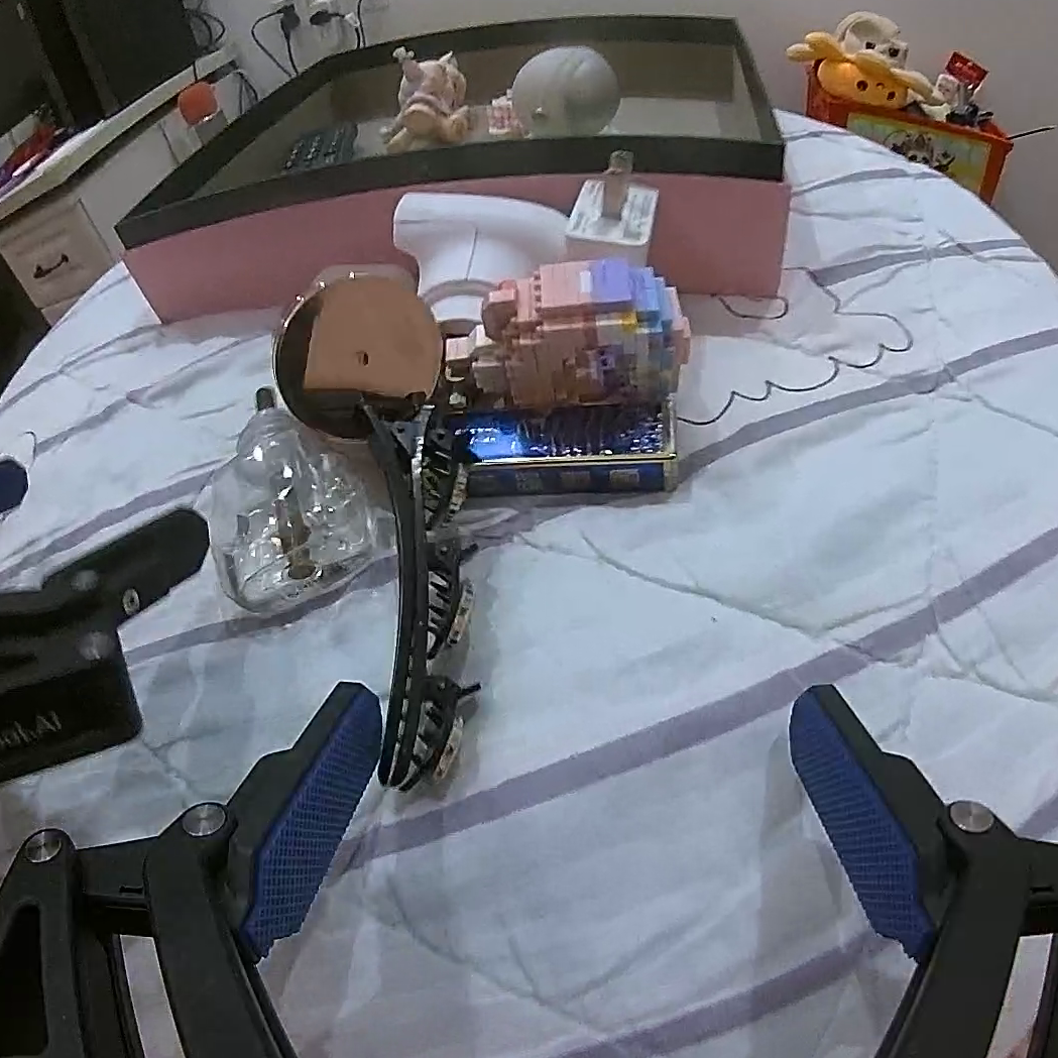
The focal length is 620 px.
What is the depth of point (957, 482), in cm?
15.6
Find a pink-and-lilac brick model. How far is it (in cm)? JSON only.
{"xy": [596, 329], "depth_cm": 14.3}
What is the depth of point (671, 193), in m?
0.177
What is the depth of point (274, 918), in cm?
6.4
